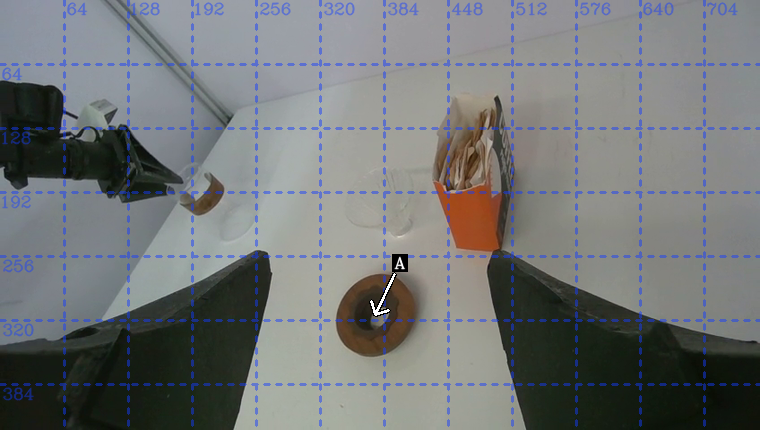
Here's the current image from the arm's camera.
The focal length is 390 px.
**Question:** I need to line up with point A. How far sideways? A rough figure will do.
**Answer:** 7mm left to line up with point A.

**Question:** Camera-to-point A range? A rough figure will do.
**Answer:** I'd estimate 480mm.

